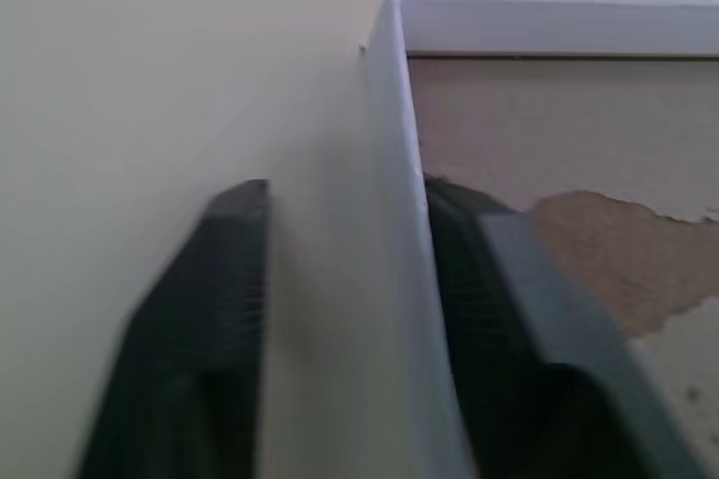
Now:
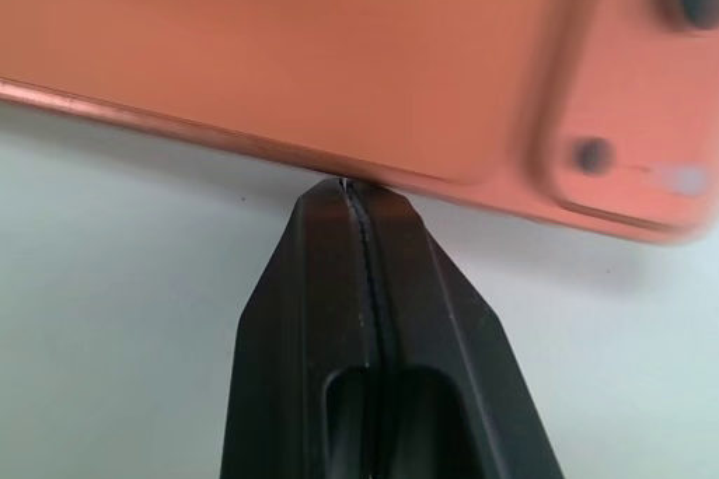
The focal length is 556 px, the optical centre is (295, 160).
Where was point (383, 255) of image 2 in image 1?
on the gripper
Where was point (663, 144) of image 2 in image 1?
out of view
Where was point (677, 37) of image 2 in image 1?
out of view
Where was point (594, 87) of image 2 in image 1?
out of view
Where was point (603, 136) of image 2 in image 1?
out of view
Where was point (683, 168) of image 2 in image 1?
out of view
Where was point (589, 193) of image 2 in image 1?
out of view
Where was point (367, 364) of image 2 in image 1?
on the gripper
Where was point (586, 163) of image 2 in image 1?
out of view
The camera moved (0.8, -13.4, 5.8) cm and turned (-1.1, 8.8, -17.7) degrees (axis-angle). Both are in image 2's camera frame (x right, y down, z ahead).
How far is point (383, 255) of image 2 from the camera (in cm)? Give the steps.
Same point in image 1: it moves with the camera, so can't triangulate
Estimated depth ≈ 7.0 cm
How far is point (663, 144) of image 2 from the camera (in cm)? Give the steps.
Same point in image 1: out of view, so can't triangulate
Estimated depth ≈ 9.9 cm
